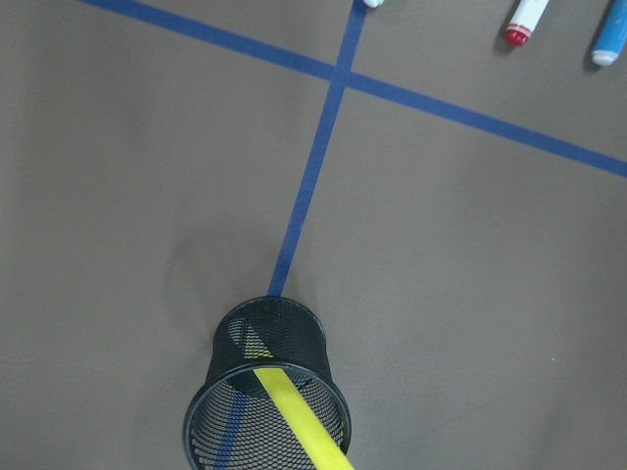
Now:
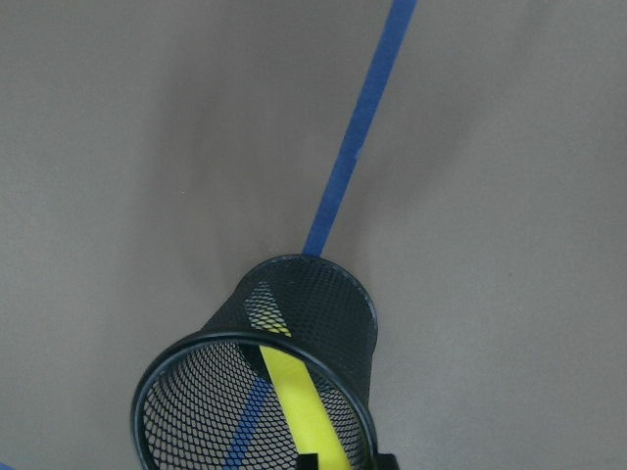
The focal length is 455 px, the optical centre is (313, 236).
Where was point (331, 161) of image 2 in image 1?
[282, 232]
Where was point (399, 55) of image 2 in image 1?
[324, 160]
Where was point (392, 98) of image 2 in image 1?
[321, 188]
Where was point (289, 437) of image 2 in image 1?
[273, 433]
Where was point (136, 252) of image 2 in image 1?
[130, 314]
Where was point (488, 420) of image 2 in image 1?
[403, 395]
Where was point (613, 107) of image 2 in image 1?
[457, 187]
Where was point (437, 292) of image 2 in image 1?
[362, 313]
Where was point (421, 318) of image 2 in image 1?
[353, 333]
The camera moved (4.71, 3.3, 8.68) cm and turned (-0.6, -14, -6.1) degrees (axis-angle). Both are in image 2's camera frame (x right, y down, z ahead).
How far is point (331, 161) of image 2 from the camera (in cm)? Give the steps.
Same point in image 1: (282, 232)
Lens distortion: small
With the camera's turn undone = (282, 232) rotated by (0.6, 14, 6.1) degrees = (395, 230)
Shift in y = 230 - 161 = 69 px
Pixels from centre = 230 - 236 = -6 px
Depth = (focal length * move down - pixels from centre * move ahead) / shift = (455 * 3.3 - (-6) * 8.68) / 69 = (1501.5 - (-52.08)) / 69 = 1553.58 / 69 = 22.5 cm
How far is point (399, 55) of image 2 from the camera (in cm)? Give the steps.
Same point in image 1: (324, 160)
Lens distortion: small
With the camera's turn undone = (324, 160) rotated by (0.6, 14, 6.1) degrees = (447, 160)
Shift in y = 160 - 55 = 105 px
Pixels from centre = 160 - 236 = -76 px
Depth = (focal length * move down - pixels from centre * move ahead) / shift = (455 * 3.3 - (-76) * 8.68) / 105 = (1501.5 - (-659.68)) / 105 = 2161.18 / 105 = 20.6 cm
